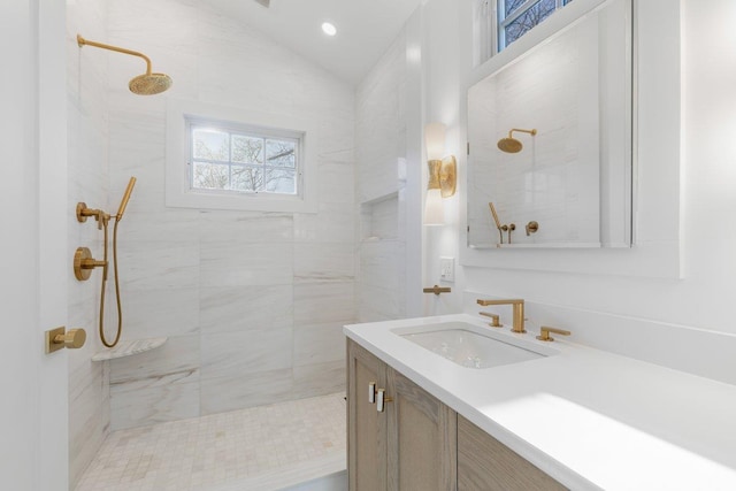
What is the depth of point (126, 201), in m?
1.90
